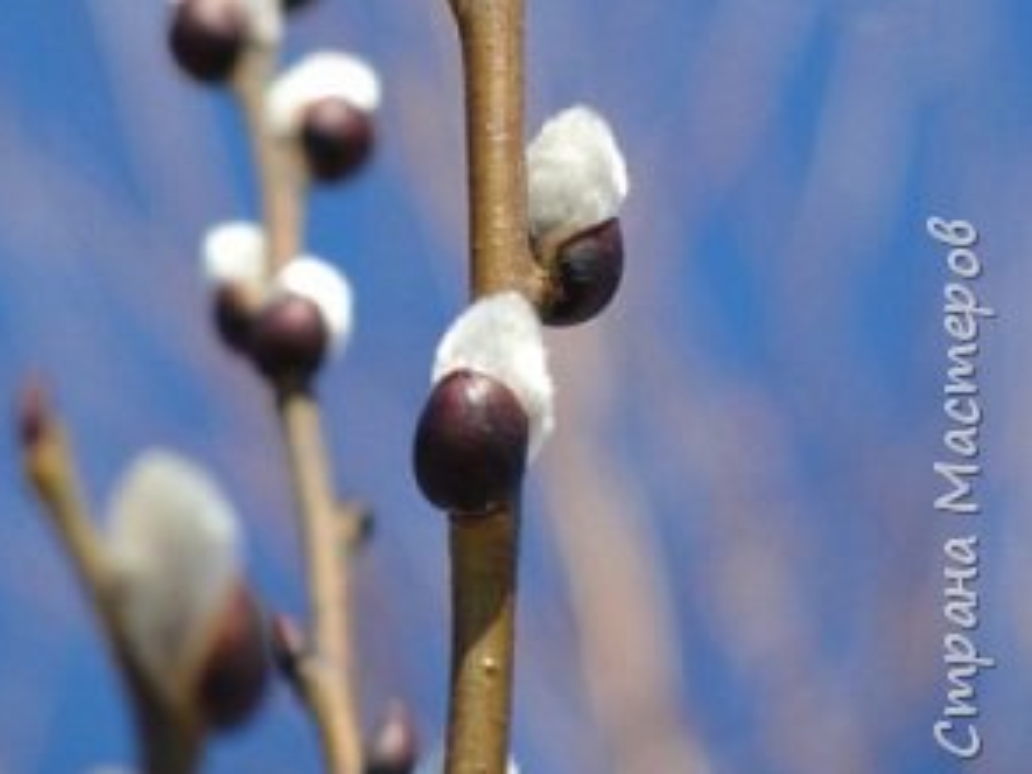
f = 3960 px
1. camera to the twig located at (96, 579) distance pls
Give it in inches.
7.0 inches
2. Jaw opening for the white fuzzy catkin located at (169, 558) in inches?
0.2 inches
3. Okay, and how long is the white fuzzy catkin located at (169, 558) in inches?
0.4 inches
